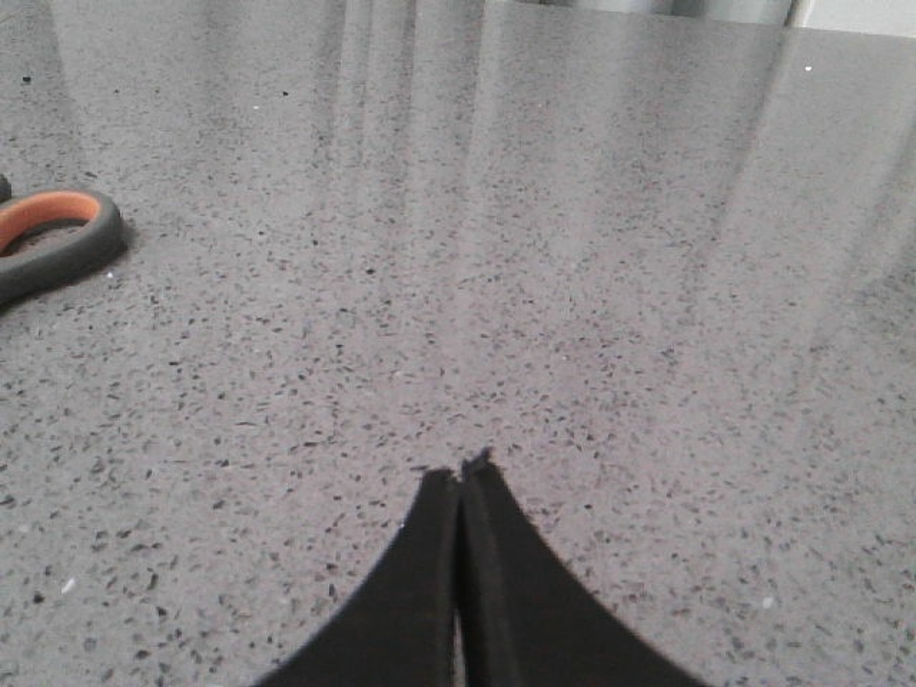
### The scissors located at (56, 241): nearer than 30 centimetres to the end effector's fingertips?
Yes

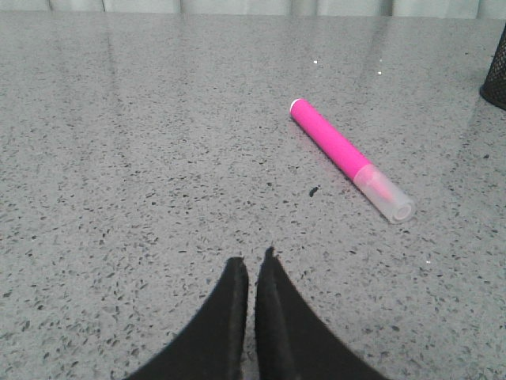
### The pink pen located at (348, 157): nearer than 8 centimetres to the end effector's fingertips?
No

